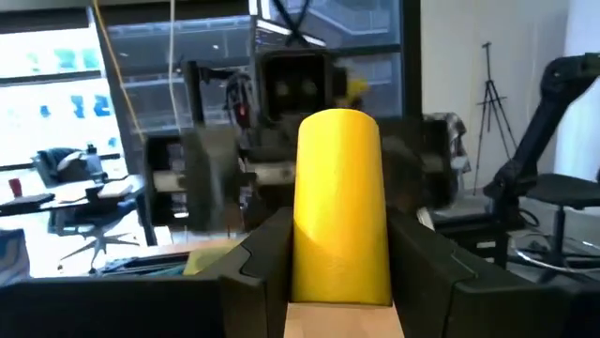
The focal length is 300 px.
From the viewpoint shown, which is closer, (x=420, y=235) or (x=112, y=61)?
(x=420, y=235)

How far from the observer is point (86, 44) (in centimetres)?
294.2

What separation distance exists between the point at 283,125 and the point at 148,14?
348.2 centimetres

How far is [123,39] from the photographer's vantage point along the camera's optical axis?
2.986 meters

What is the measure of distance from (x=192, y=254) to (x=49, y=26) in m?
3.473

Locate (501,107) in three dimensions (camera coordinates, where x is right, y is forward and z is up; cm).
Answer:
(223.3, 339.2, 72.8)

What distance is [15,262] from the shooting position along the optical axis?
2.313 m

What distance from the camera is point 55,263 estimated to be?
260.6 centimetres

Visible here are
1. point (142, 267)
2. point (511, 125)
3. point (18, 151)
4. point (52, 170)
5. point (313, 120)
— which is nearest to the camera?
point (313, 120)

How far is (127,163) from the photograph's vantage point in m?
3.208

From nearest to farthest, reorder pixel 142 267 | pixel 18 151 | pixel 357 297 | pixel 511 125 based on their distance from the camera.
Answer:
1. pixel 357 297
2. pixel 142 267
3. pixel 18 151
4. pixel 511 125

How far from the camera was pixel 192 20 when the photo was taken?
2.936 m

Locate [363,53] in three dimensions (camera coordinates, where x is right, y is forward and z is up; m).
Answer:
(0.641, 3.213, 1.252)

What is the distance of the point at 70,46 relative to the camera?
292.4 cm

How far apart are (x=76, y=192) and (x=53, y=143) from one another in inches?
62.76

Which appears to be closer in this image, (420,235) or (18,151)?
(420,235)

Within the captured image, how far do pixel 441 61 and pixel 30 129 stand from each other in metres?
4.292

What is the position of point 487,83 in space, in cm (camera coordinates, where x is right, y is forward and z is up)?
(204.8, 334.9, 99.0)

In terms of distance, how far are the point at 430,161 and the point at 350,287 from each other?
131 mm

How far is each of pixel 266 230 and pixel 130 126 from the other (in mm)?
3579

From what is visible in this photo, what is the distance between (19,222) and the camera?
2.473 meters

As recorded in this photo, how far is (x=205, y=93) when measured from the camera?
1.132 meters

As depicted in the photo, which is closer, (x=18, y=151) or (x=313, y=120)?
(x=313, y=120)
